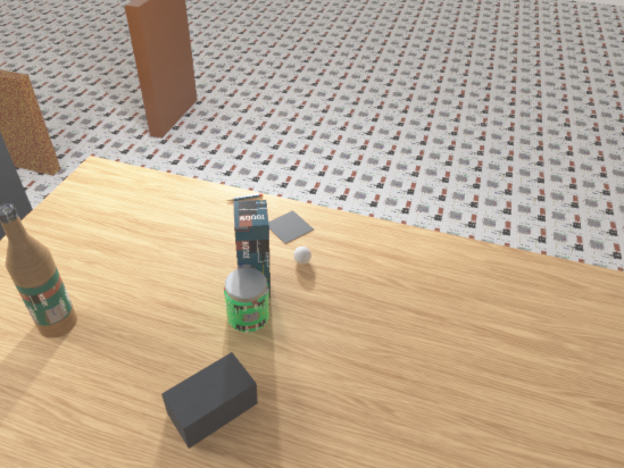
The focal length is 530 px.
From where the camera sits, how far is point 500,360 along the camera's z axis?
1.029 meters

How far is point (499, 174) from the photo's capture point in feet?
9.021

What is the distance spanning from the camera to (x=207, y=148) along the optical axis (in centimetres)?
283.6

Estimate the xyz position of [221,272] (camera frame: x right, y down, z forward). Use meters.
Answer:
(-0.201, 0.084, 1.163)

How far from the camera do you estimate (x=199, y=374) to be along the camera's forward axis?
89.9cm

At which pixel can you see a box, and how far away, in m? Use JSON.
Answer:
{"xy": [210, 399], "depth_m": 0.867}

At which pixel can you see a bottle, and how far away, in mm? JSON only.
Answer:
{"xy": [36, 277], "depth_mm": 907}

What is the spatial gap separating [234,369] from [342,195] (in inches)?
68.67

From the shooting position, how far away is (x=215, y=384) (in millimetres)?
887

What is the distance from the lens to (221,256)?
1.198 m

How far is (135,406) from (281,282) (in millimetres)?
387

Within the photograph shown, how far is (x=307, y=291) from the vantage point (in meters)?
1.133

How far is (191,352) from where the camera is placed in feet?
3.310

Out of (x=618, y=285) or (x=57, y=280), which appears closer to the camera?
(x=57, y=280)

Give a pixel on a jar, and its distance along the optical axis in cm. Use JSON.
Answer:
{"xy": [247, 299], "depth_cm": 97.9}

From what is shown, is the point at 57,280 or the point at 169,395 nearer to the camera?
the point at 169,395

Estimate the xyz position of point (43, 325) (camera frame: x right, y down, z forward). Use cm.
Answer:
(-51.3, 17.5, 98.9)

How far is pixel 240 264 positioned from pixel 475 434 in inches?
20.21

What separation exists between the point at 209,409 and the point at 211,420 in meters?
0.028
